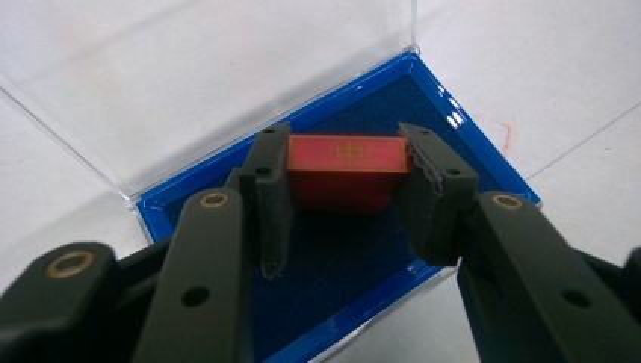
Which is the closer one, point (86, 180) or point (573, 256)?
point (573, 256)

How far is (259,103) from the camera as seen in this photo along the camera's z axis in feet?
0.51

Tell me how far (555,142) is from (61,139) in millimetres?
228

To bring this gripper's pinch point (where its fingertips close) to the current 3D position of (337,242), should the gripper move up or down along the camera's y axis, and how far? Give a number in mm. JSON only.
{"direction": "down", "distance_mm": 27}

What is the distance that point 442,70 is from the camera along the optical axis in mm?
162

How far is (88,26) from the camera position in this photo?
0.560ft

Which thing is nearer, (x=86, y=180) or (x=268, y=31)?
(x=86, y=180)

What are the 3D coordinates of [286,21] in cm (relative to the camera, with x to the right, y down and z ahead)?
(-1.8, -8.4, 17.2)

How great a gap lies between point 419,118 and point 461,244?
0.07 m

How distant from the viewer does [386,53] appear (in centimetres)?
16.6

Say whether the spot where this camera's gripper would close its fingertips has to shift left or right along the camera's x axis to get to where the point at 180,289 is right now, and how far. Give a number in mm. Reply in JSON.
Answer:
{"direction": "left", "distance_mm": 27}

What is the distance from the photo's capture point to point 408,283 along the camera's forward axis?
4.57 inches

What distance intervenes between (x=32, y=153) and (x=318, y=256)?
0.14 meters

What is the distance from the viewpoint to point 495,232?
0.215 feet

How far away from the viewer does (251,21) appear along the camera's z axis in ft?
0.56

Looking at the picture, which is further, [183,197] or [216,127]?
[216,127]

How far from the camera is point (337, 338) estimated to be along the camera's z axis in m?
0.11

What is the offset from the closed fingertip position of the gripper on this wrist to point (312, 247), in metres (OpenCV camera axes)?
(-0.008, 0.029, 0.014)

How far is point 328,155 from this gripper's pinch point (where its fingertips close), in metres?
0.02

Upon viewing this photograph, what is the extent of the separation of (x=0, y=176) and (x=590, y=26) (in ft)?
0.97

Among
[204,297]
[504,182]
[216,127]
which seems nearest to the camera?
[204,297]

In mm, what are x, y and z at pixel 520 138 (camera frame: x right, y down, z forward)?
(92, -20, 150)

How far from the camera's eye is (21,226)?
13.8cm

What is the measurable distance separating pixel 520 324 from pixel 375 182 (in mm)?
46

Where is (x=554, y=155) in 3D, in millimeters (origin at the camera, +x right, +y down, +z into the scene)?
(106, -12, 148)

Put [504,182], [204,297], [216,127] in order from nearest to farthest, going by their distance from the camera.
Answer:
[204,297] < [504,182] < [216,127]

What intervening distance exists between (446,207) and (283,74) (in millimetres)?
114
